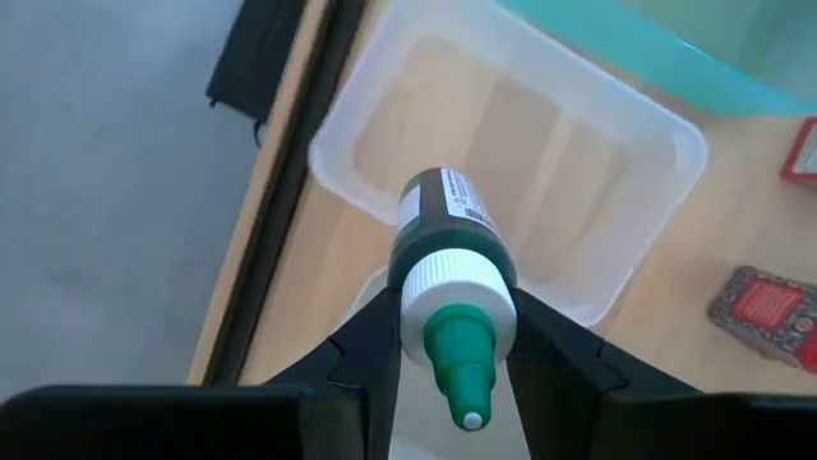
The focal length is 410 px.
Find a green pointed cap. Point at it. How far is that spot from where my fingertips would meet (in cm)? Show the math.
Where the fingertips would meet: pixel (450, 306), depth ~ 11.0 cm
Green pointed cap: pixel (457, 331), depth ~ 8.0 cm
Forward = object depth - fingertip depth = 8.0 - 11.0 = -3.0 cm
Right of the fingertips ~ -0.1 cm
Down from the fingertips ~ 0.0 cm
Distance = sqrt(forward**2 + right**2 + down**2) = sqrt((-3.0)**2 + (-0.1)**2 + 0.0**2) = 3.0 cm
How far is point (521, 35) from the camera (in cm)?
27.1
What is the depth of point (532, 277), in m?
0.290
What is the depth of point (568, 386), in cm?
6.8
